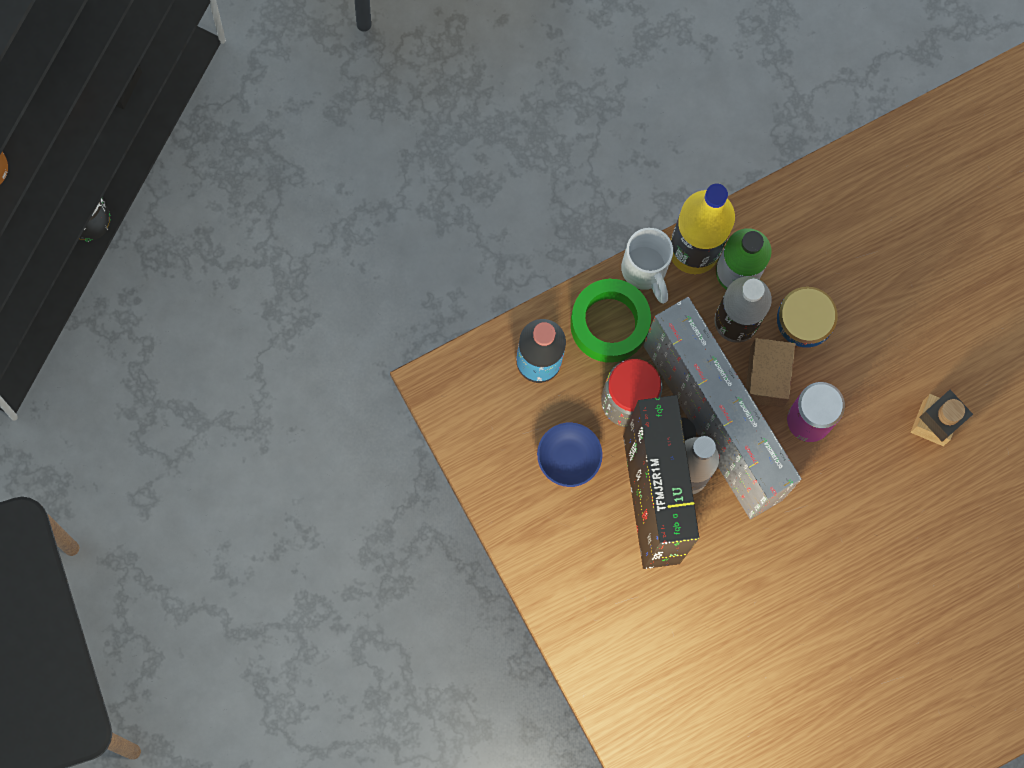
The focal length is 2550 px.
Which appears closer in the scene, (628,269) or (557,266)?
(628,269)

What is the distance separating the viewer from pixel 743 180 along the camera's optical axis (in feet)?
15.516

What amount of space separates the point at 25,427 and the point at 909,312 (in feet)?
5.602

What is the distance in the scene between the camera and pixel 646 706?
11.835 feet

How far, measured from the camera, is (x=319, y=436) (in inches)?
181.52

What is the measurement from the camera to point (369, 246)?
4683 millimetres

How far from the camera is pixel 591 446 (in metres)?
3.666

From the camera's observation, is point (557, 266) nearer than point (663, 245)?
No

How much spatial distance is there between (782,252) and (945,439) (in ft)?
1.196

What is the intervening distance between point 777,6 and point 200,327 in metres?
1.238

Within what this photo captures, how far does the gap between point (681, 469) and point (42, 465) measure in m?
1.602

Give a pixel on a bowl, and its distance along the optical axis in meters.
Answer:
(569,454), 3.671 meters

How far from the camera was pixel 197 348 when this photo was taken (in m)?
4.635

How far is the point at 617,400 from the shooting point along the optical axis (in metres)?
3.567

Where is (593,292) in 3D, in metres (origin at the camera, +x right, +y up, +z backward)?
(0.118, 0.132, -3.673)

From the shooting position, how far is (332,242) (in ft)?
15.361

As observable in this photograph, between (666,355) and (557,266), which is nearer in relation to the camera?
(666,355)

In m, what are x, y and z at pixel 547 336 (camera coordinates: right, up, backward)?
(0.049, 0.066, -3.515)
